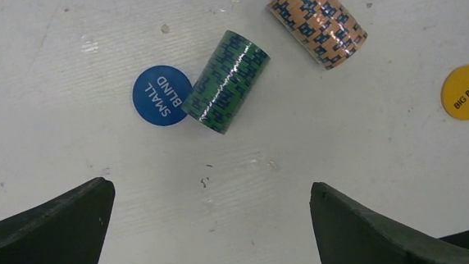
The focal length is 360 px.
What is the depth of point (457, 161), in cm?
32.1
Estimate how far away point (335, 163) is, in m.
0.313
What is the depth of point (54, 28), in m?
0.275
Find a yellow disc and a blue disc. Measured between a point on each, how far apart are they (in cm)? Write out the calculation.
Yellow disc: pixel (468, 90), depth ≈ 30.7 cm
Blue disc: pixel (161, 89), depth ≈ 28.6 cm
Gap in the image plane ≈ 26.4 cm
Depth gap = 30.7 − 28.6 = 2.1 cm
Straight-line distance = √(gap in the image plane² + depth gap²) = √(26.4² + 2.1²) = 26.5 cm
